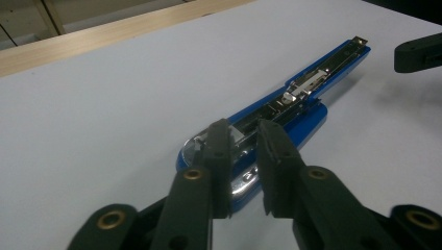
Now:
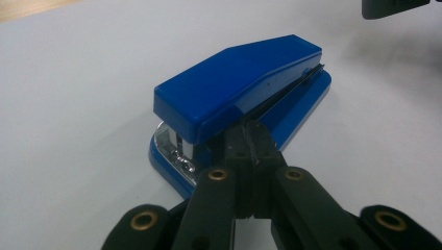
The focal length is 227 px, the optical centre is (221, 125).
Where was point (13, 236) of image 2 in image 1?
[78, 218]
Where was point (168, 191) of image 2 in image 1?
hidden
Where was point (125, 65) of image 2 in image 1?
[159, 93]
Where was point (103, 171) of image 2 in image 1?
[141, 175]
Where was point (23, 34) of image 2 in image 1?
[82, 66]
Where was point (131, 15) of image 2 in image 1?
[164, 51]
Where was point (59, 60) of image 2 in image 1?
[109, 88]
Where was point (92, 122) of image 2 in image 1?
[133, 137]
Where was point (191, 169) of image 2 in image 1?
hidden
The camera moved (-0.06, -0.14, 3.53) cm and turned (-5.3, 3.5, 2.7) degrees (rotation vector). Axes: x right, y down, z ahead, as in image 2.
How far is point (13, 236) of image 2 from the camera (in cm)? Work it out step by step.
Match in image 1: (78, 218)
Lens distortion: small
With the camera's turn undone = (78, 218) rotated by (5.3, -3.5, -2.7) degrees = (67, 204)
Parallax in x = 67 − 13 = 54 px
Pixels from centre = 67 − 221 = -154 px
Depth = (focal length × move right − pixels from centre × move ahead) ÷ parallax = (227 × (-0.06) − (-154) × 3.53) ÷ 54 = (-13.62 − (-543.62)) ÷ 54 = 530 ÷ 54 = 9.8 cm
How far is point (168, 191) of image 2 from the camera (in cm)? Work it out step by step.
Match in image 1: hidden, so can't triangulate
Depth ≈ 11.5 cm
